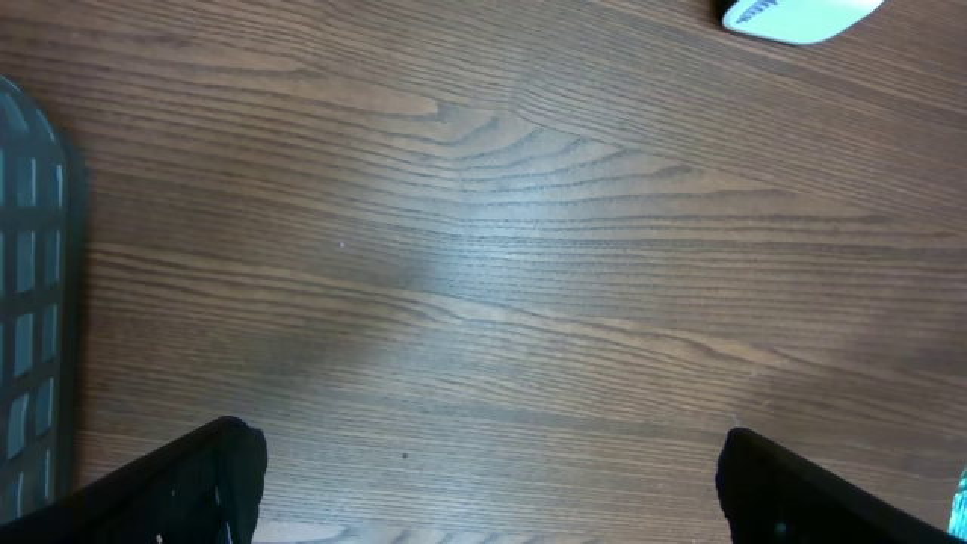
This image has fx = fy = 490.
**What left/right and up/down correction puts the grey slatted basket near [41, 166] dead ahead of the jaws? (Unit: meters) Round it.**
0.20 to the left and 0.02 up

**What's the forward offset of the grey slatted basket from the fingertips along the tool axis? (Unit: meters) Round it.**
0.15

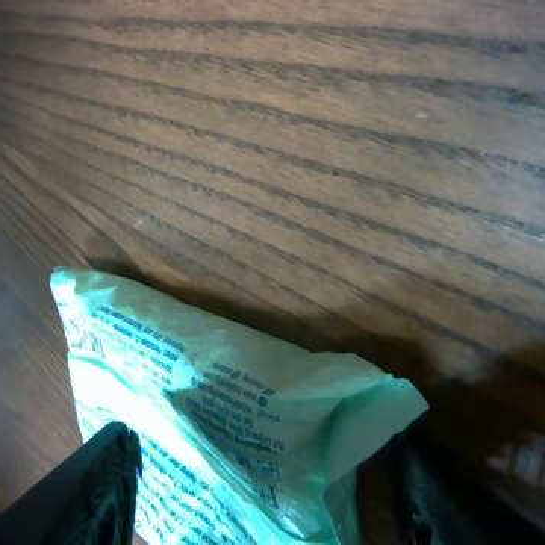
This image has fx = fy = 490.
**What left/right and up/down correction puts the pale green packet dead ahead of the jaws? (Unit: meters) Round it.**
0.00 to the left and 0.01 up

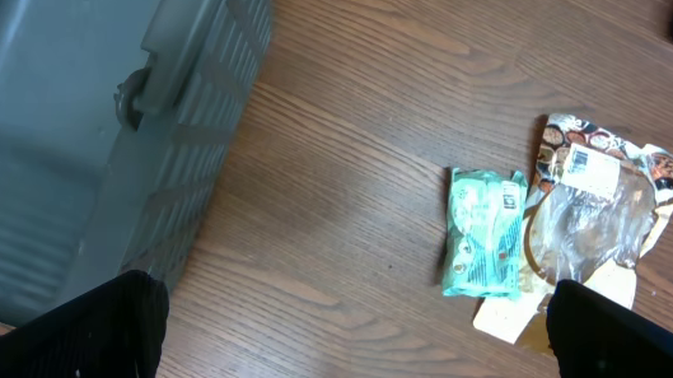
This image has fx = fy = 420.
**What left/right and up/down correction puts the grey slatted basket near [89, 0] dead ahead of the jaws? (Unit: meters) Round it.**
0.25 to the left and 0.03 up

